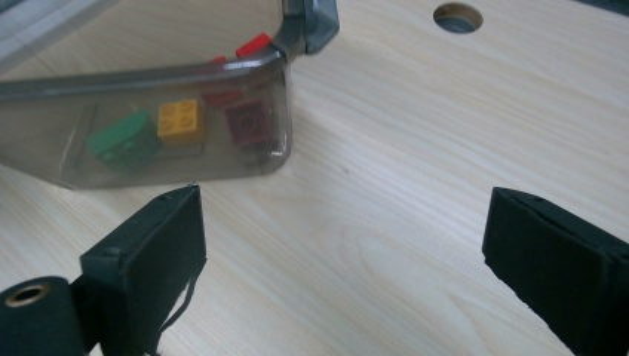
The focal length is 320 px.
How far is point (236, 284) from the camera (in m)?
0.223
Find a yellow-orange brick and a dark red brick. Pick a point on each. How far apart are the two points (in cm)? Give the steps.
Yellow-orange brick: at (180, 119), depth ≈ 16.9 cm
Dark red brick: at (252, 120), depth ≈ 18.3 cm
Offset in the image plane ≈ 3.6 cm
Depth offset = 18.3 - 16.9 = 1.4 cm
Total distance = sqrt(offset in the image plane^2 + depth offset^2) = sqrt(3.6^2 + 1.4^2) = 3.9 cm
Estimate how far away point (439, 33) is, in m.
0.326
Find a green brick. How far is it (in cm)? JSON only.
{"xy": [119, 138], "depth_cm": 18.5}
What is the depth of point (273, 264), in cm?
22.7
